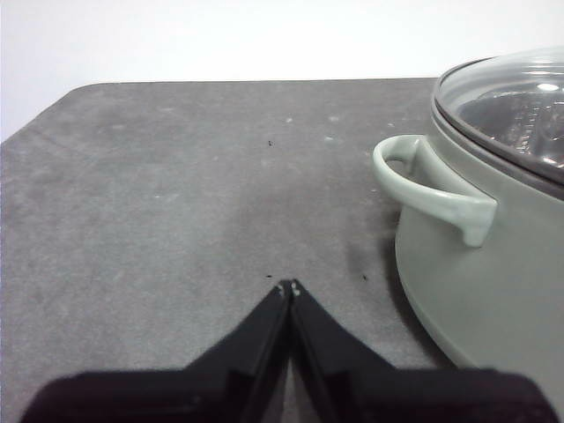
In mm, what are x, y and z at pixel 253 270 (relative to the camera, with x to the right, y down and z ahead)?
(-27, 46, 310)

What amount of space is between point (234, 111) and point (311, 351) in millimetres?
556

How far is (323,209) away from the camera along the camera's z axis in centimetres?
38.1

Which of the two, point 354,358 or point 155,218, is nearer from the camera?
point 354,358

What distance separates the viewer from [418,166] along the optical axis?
220 mm

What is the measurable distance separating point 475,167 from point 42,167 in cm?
45.4

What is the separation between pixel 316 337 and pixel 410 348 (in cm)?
18.2

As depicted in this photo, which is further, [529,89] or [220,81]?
[220,81]

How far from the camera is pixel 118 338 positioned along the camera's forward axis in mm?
257

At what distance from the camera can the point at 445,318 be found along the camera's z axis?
0.713 feet

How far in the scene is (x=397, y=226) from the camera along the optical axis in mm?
358

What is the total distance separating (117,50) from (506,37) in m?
0.682

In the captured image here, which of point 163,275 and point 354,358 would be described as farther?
point 163,275

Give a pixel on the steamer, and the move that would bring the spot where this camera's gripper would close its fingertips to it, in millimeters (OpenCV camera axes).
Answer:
(494,292), offset (94, 10, 50)

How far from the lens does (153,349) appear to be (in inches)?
9.87

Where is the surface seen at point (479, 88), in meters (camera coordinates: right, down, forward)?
(0.127, -0.082, 0.268)

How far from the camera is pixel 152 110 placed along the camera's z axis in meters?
0.606

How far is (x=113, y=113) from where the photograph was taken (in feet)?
1.970
